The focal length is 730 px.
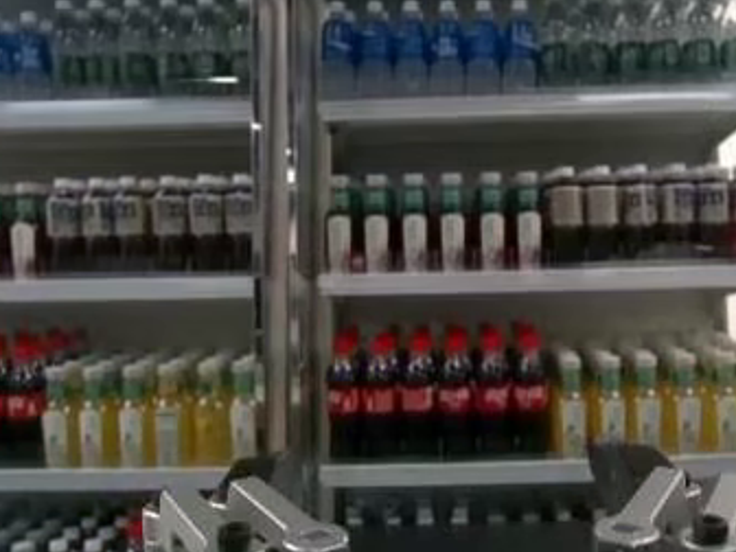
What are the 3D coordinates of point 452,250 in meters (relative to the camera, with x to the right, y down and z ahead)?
(0.162, -0.047, 1.369)

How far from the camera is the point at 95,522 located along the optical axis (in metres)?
1.53

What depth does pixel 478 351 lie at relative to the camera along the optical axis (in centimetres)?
136.5

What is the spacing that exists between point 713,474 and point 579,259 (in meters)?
0.46

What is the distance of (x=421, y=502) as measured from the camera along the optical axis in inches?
59.53

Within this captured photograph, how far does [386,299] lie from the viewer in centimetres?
163.5

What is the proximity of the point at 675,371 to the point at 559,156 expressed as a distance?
57.6 cm

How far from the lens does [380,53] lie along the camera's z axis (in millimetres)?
1439

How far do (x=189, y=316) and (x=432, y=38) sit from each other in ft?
2.70

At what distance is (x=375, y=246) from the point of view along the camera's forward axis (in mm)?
1384

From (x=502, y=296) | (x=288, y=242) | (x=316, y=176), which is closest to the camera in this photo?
(x=288, y=242)

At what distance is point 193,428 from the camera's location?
139.3cm

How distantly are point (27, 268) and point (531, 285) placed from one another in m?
0.96

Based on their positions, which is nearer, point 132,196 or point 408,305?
point 132,196

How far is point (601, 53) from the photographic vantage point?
1.38 metres

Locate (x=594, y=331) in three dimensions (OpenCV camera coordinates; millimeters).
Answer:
(524, 129, 1633)

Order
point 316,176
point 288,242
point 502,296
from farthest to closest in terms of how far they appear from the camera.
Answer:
point 502,296 → point 316,176 → point 288,242

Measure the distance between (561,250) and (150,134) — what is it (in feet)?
2.86

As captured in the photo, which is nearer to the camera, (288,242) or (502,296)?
(288,242)

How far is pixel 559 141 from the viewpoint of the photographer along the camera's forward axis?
1590 mm

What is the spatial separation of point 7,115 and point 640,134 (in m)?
1.29

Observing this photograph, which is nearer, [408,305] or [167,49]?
[167,49]

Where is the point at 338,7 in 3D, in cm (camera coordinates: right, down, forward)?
(-5.4, -52.3, 144.8)
